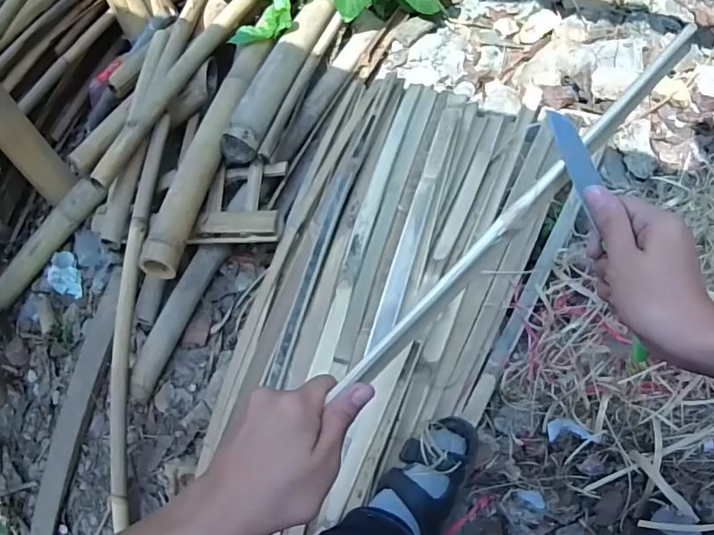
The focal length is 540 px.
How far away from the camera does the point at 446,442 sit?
25.30 inches

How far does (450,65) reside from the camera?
1099mm

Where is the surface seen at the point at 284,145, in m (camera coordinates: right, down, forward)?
(-0.144, -0.230, 1.017)

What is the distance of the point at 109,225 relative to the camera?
96.6cm

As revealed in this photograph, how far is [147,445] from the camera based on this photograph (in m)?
0.90

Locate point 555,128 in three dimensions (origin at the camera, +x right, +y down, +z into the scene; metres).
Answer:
(0.129, -0.092, 0.329)

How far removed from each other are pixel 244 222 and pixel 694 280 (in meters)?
0.74

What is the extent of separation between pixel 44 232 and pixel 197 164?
1.794ft

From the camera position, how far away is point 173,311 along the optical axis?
37.12 inches

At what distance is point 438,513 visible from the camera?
2.031 feet

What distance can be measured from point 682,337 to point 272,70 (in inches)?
36.53

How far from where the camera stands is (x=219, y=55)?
3.736 ft

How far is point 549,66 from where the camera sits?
39.04 inches

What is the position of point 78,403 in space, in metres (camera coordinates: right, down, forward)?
(-0.573, 0.280, 0.959)

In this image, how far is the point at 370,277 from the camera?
32.04 inches
